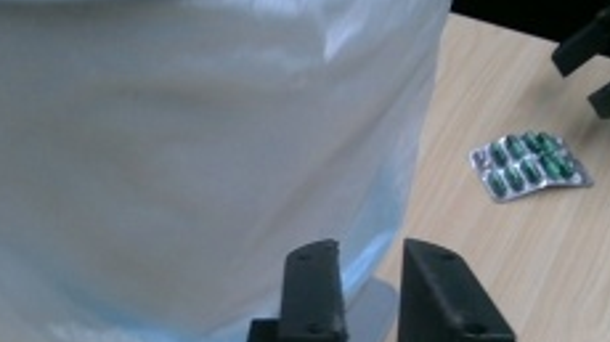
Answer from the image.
Operator: camera to the blister pack distance pls
Robot: 0.420 metres
Operator: Before I go further, how long is the blister pack?
Robot: 0.073 metres
